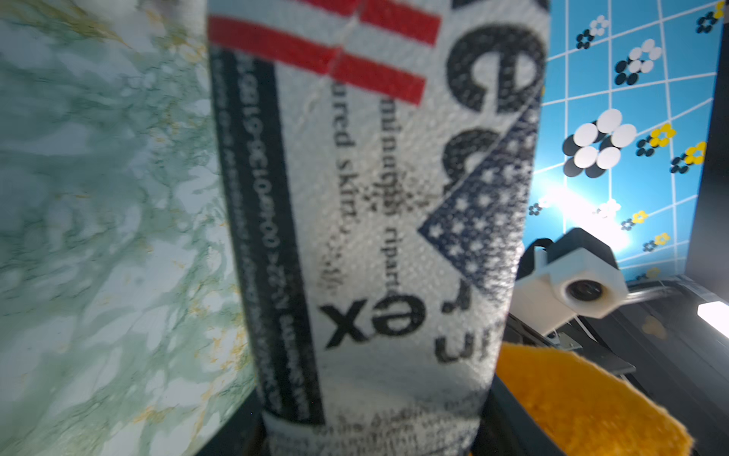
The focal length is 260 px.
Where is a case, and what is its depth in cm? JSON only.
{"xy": [374, 217], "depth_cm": 5.0}
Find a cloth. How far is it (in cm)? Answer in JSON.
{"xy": [583, 403], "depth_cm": 10.3}
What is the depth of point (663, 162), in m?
0.56
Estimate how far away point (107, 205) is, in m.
0.29
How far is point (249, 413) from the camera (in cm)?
6.4
